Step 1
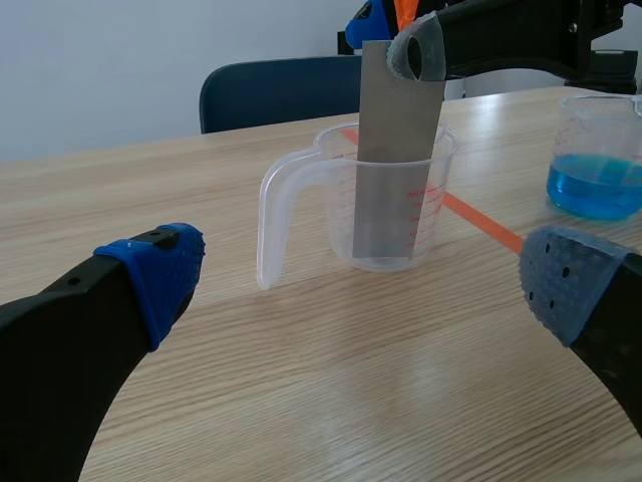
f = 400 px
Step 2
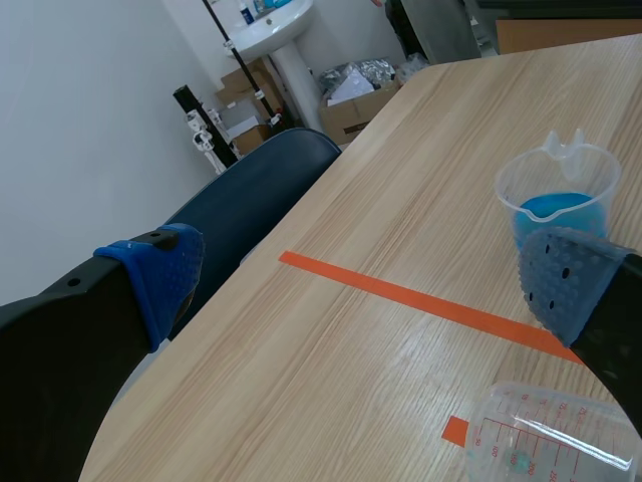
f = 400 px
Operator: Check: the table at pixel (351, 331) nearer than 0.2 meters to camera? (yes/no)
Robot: no
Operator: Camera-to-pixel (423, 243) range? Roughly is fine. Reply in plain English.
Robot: That's 0.47 meters.
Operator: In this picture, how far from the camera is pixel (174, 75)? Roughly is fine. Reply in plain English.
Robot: It's 2.13 meters away.
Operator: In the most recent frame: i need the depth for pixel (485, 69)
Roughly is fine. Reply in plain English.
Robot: Close to 0.71 meters.
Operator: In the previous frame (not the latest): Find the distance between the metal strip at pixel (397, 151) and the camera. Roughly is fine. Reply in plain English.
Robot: Its depth is about 0.24 meters.
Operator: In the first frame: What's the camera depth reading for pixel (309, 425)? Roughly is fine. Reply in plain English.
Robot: Somewhere near 0.18 meters.
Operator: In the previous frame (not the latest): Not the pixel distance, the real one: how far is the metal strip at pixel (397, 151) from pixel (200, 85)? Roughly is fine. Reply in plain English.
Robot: They're about 1.23 meters apart.
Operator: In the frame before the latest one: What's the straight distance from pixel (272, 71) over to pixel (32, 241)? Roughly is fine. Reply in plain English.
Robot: Best guess: 0.49 meters.
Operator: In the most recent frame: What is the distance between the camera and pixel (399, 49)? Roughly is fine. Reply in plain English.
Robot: Roughly 2.49 meters.
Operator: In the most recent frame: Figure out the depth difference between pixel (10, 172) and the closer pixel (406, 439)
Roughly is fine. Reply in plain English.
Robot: Pixel (10, 172) is farther by 0.68 meters.
